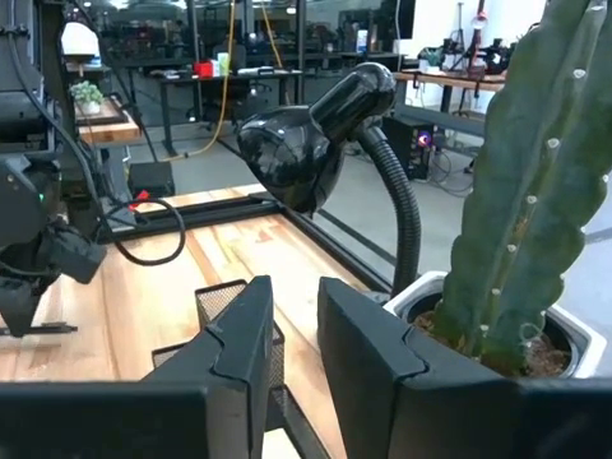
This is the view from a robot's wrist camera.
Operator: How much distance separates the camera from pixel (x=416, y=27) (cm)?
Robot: The depth is 366.9 cm.
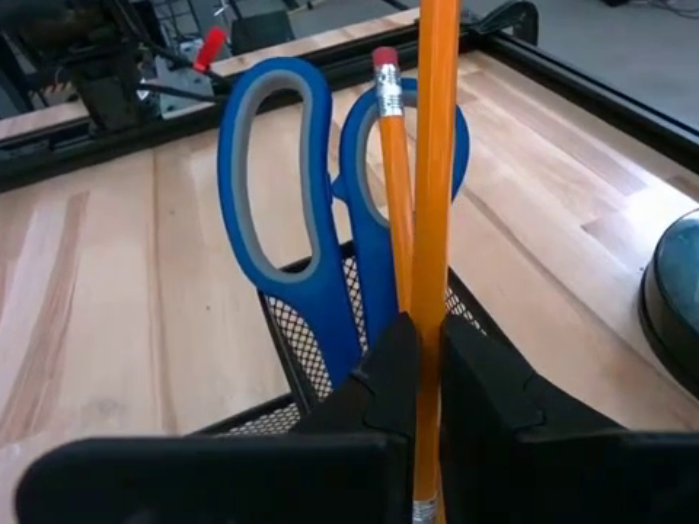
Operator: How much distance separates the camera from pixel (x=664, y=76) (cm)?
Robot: The depth is 201.8 cm.
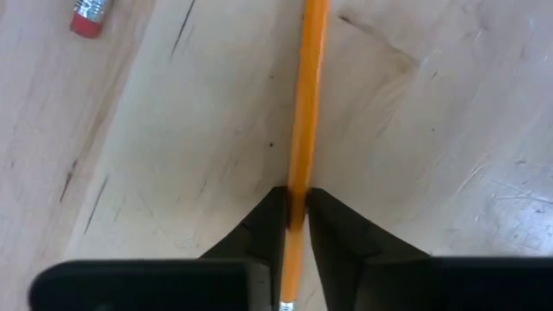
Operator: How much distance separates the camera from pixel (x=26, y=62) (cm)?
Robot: The depth is 9.0 cm.
